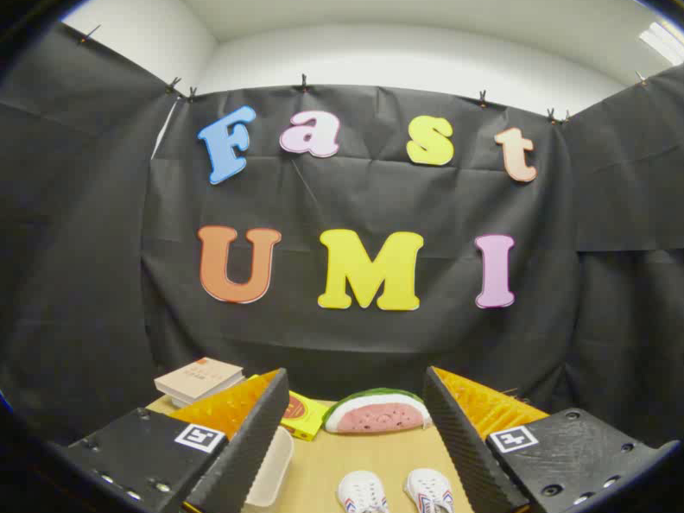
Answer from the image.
Prompt: What's the z-distance of the surface at column 361, row 95 from the camera?
Response: 93.2 centimeters

Prompt: Is the surface at column 222, row 139 less than 60 centimeters out from the lens?
Response: no

Prompt: Estimate depth: the surface at column 400, row 233.
Response: 88.0 centimeters

Prompt: Range to the surface at column 201, row 217?
Response: 94.8 centimeters

Prompt: Which object, the surface at column 289, row 65 or the surface at column 567, row 361, has more distance to the camera?
Response: the surface at column 289, row 65

Prompt: From this vantage point, how far off is the surface at column 281, row 276?
Response: 90.4 centimeters

